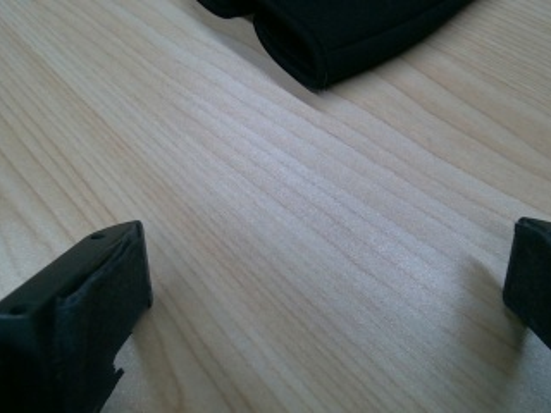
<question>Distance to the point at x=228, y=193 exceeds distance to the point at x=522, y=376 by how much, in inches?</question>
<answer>1.0 inches</answer>
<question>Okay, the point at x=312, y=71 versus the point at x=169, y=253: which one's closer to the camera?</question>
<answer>The point at x=169, y=253</answer>
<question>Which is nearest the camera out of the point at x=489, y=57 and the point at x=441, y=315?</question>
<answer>The point at x=441, y=315</answer>
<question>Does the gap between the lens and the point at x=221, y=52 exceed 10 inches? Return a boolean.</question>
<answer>False</answer>
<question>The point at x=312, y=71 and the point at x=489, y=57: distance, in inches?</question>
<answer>2.7 inches</answer>
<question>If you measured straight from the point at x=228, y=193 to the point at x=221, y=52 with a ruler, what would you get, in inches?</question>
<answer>2.4 inches</answer>
